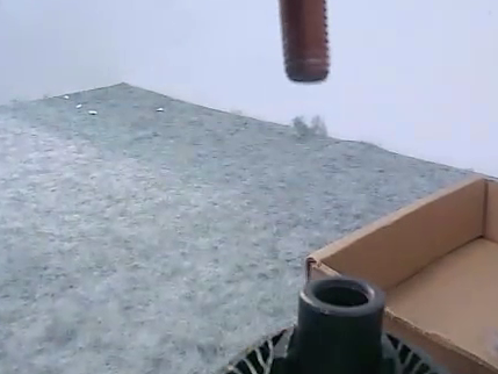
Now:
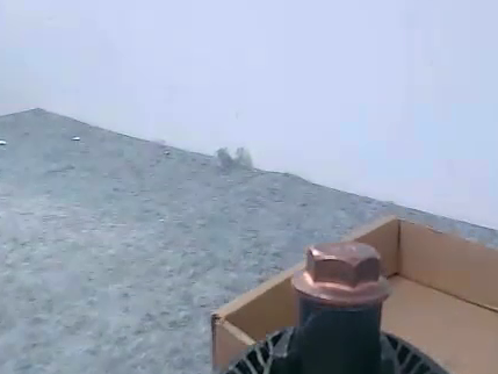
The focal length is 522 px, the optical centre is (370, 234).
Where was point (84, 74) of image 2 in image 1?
[166, 48]
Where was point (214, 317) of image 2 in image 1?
[309, 261]
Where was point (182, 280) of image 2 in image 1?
[267, 236]
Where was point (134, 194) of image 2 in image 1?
[216, 159]
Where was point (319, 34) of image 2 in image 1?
out of view
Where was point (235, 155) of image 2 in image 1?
[310, 124]
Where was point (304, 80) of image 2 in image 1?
[382, 45]
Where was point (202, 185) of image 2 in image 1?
[280, 152]
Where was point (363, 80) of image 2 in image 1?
[444, 42]
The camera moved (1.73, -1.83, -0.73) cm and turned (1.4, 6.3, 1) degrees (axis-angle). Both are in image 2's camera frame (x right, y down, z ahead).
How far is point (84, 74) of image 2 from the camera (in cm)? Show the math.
Match in image 1: (166, 48)
Lens distortion: small
Corrected for the turn = (166, 48) rotated by (-1.4, -6.3, -1) degrees = (95, 57)
Parallax in y = 57 - 74 = -17 px
Pixels from centre = 57 - 234 = -177 px
Depth = (focal length × move down - pixels from centre × move ahead) / parallax = (522 × (-1.83) - (-177) × (-0.73)) / (-17) = (-955.26 - 129.21) / (-17) = -1084.47 / (-17) = 63.8 cm
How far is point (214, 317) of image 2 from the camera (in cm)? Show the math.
Match in image 1: (309, 261)
Lens distortion: small
Corrected for the turn = (309, 261) rotated by (-1.4, -6.3, -1) degrees = (250, 276)
Parallax in y = 276 - 317 = -41 px
Pixels from centre = 276 - 234 = 42 px
Depth = (focal length × move down - pixels from centre × move ahead) / parallax = (522 × (-1.83) - 42 × (-0.73)) / (-41) = (-955.26 - (-30.66)) / (-41) = -924.6 / (-41) = 22.6 cm
